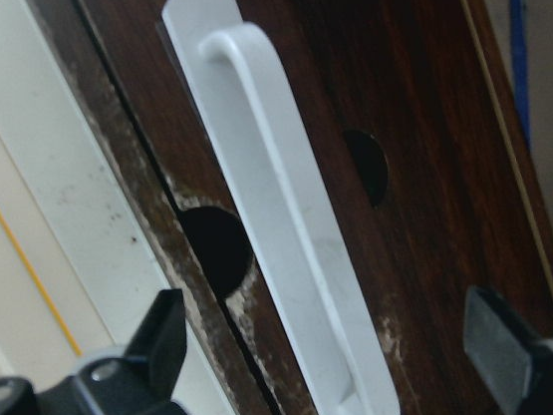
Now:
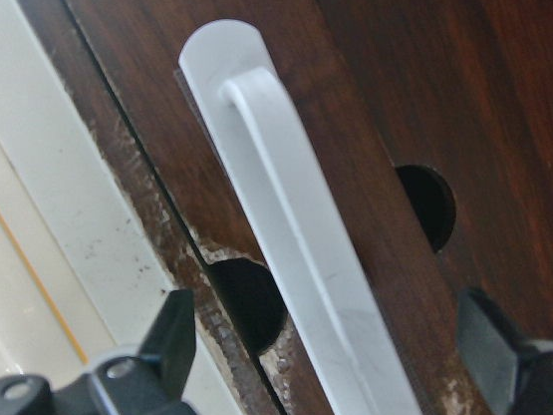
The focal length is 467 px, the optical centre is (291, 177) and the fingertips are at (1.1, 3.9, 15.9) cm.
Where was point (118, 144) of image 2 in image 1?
[98, 89]
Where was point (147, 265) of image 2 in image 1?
[119, 213]
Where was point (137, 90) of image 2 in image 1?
[119, 37]
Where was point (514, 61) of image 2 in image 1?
[431, 50]
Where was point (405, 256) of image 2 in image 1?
[350, 211]
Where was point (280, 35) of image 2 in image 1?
[250, 3]
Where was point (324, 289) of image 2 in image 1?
[301, 221]
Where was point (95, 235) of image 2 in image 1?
[67, 181]
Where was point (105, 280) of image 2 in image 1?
[76, 227]
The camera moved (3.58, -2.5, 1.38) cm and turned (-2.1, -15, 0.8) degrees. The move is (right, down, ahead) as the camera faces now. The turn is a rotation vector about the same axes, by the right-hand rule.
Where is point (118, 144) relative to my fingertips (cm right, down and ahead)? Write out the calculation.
Same point in image 1: (98, 89)
Lens distortion: small
With the camera's turn undone = (98, 89) rotated by (2.1, 15, -0.8) degrees = (228, 79)
Disparity in x = 228 - 118 = 110 px
Pixels from centre = 228 - 291 = -63 px
Depth = (focal length × move right - pixels from centre × move ahead) / disparity = (467 × 3.58 - (-63) × 1.38) / 110 = (1671.86 - (-86.94)) / 110 = 1758.8 / 110 = 16.0 cm
Right of the camera = (x - centre x) × depth / focal length = (118 - 291) × 16.0 / 467 = -5.9 cm
Down from the camera = (y - centre y) × depth / focal length = (144 - 177) × 16.0 / 467 = -1.1 cm
From the fingertips = (right, down, depth) - fingertips = (-5.9, -1.1, 16.0) - (1.1, 3.9, 15.9) = (-7.0, -5.0, 0.1) cm
Would the fingertips close on that exact spot? no
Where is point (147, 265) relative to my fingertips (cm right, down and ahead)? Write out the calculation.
Same point in image 1: (119, 213)
Lens distortion: small
With the camera's turn undone = (119, 213) rotated by (2.1, 15, -0.8) degrees = (249, 196)
Disparity in x = 249 - 147 = 102 px
Pixels from centre = 249 - 291 = -42 px
Depth = (focal length × move right - pixels from centre × move ahead) / disparity = (467 × 3.58 - (-42) × 1.38) / 102 = (1671.86 - (-57.96)) / 102 = 1729.82 / 102 = 17.0 cm
Right of the camera = (x - centre x) × depth / focal length = (147 - 291) × 17.0 / 467 = -5.2 cm
Down from the camera = (y - centre y) × depth / focal length = (265 - 177) × 17.0 / 467 = 3.2 cm
From the fingertips = (right, down, depth) - fingertips = (-5.2, 3.2, 17.0) - (1.1, 3.9, 15.9) = (-6.3, -0.7, 1.1) cm
Would the fingertips close on that exact spot? no
